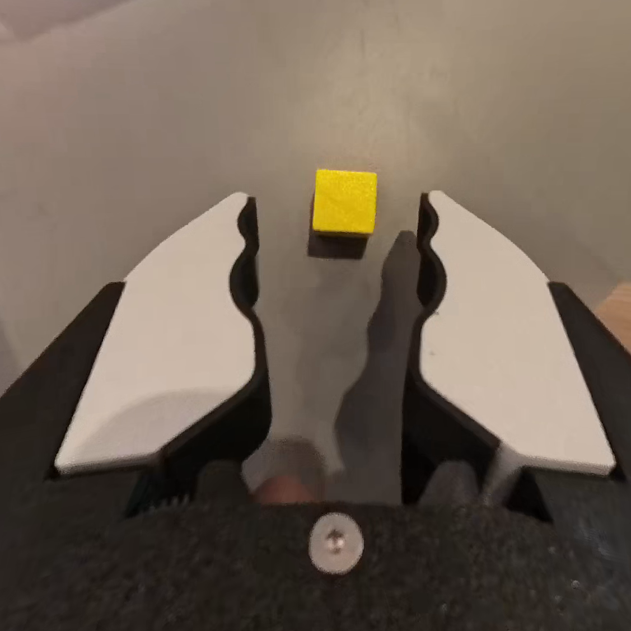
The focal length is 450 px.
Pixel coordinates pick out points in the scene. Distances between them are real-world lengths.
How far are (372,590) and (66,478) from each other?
0.042m

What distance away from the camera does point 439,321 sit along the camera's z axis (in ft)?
0.271

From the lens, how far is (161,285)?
0.093 meters

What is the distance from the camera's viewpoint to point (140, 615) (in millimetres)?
52

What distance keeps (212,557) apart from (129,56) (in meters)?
0.169

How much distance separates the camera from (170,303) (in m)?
0.089

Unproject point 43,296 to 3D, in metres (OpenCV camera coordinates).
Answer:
(-0.095, -0.009, 0.167)

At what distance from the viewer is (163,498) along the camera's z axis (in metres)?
0.072

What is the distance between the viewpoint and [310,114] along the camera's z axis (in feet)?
0.515

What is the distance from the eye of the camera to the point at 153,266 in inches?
3.82

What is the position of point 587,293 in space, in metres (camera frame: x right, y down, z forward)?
(0.100, -0.010, 0.161)

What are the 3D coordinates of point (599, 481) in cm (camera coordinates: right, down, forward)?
(3.7, 2.1, 6.2)

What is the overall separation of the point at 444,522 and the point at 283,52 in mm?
159

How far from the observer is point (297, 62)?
6.10 inches

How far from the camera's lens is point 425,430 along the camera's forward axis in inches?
3.02
